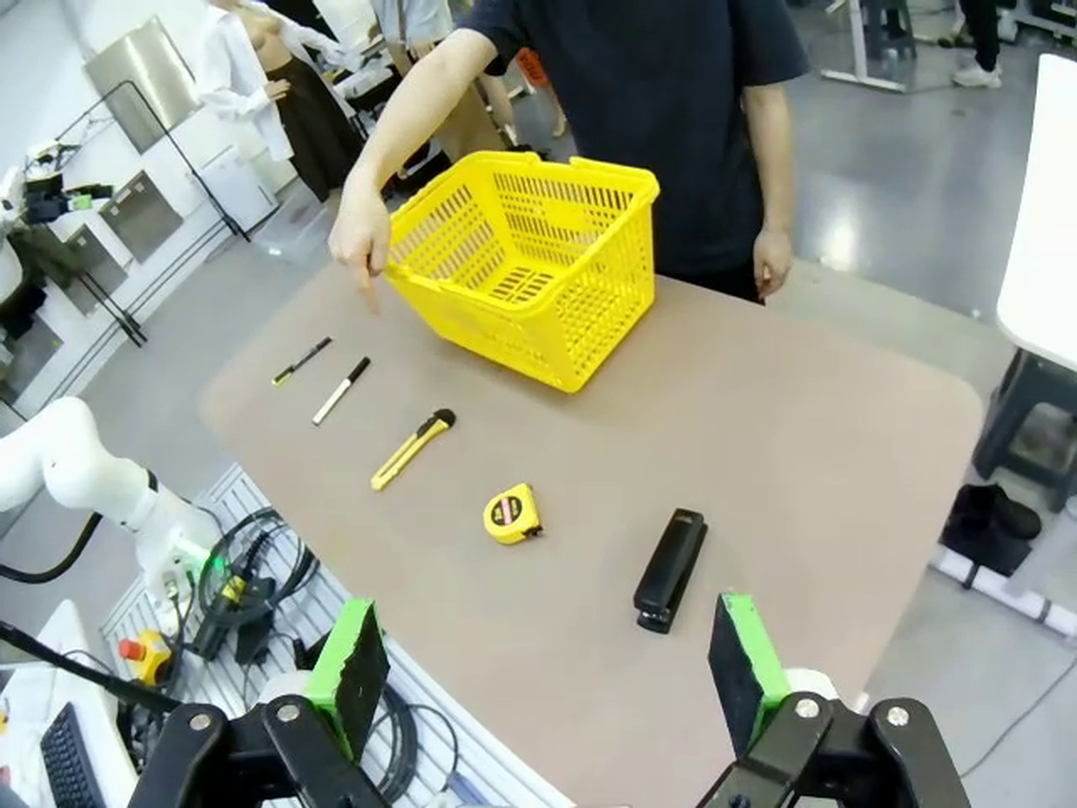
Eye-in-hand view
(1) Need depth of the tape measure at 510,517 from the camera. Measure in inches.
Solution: 26.0 in
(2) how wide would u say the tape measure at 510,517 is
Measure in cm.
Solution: 6.1 cm
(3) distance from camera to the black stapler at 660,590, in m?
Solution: 0.539 m
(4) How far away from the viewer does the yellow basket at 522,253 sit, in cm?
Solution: 94.8 cm
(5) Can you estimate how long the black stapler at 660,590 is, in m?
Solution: 0.119 m
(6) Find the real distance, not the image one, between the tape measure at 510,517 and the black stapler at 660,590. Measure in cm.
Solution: 19.4 cm
